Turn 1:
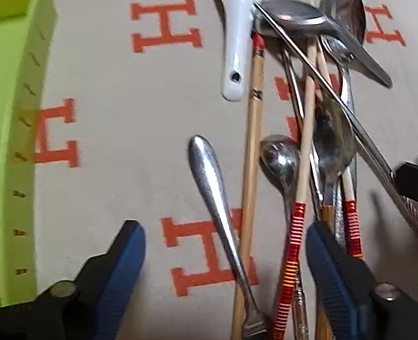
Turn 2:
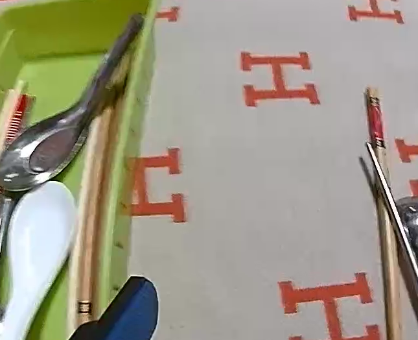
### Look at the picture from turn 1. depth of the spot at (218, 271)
About 17.3cm.

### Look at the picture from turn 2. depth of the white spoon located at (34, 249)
Roughly 19.2cm.

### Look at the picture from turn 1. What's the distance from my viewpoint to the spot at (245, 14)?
I'd say 19.6cm.

